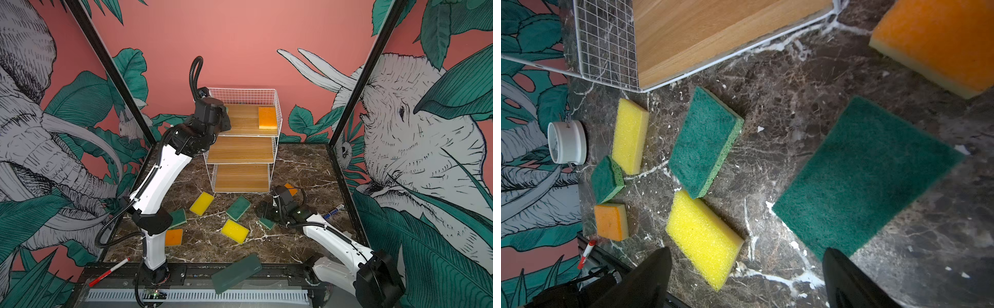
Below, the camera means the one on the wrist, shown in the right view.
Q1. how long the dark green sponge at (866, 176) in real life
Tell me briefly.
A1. It measures roughly 11.5 cm.

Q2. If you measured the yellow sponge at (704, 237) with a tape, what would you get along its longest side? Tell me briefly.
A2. Around 11.6 cm, longest side.

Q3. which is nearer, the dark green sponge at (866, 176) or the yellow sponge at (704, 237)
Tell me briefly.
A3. The dark green sponge, I think.

